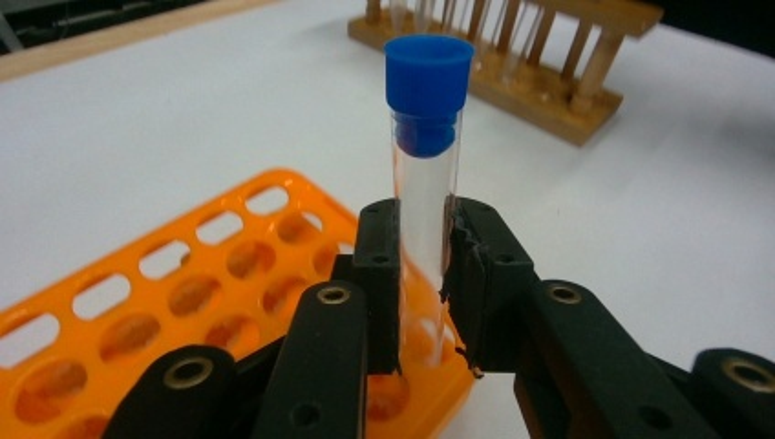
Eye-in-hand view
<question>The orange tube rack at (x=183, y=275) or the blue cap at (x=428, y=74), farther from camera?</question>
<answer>The orange tube rack</answer>
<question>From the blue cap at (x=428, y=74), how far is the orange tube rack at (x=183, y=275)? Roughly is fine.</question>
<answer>~12 centimetres</answer>
